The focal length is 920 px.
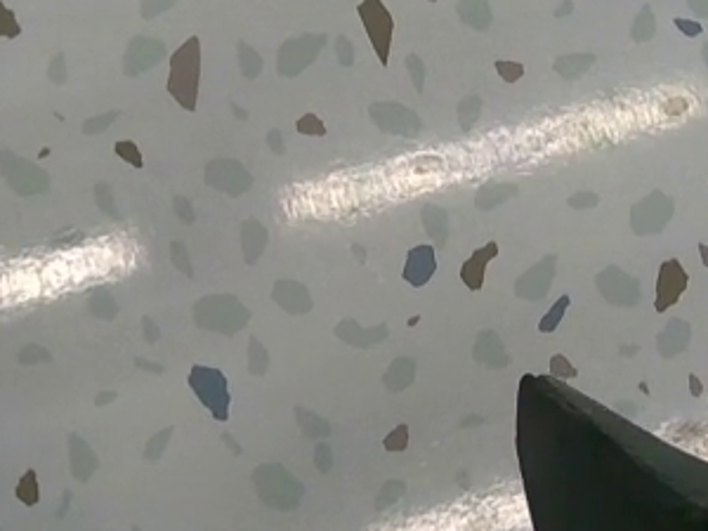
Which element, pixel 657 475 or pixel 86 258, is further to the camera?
pixel 86 258

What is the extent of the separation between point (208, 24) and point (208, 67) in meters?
0.016

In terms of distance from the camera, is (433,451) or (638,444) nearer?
(638,444)

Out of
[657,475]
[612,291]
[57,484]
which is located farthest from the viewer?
[612,291]

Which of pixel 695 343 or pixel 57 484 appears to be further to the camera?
pixel 695 343

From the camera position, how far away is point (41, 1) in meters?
0.332

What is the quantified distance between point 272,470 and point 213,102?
5.38 inches

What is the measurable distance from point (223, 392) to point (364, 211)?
84 mm

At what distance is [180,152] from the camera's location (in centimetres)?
33.6

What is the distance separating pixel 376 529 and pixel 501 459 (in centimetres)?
5.3

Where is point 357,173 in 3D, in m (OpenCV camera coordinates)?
(0.001, -0.034, 0.343)

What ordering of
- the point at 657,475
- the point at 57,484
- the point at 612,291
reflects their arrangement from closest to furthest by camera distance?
the point at 657,475 < the point at 57,484 < the point at 612,291

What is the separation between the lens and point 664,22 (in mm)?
360

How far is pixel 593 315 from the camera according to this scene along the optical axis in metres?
0.351

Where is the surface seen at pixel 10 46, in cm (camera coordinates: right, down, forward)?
(-12.7, -8.1, 33.0)

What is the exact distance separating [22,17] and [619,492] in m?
0.296

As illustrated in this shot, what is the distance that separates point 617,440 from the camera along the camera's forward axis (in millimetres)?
114

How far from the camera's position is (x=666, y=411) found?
13.87 inches

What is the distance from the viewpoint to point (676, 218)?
0.356 m

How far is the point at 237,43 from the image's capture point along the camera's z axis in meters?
0.340

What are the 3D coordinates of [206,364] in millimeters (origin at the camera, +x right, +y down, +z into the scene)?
(-54, 36, 333)

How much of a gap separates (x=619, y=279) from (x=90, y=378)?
7.85 inches

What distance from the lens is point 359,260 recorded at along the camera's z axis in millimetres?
341
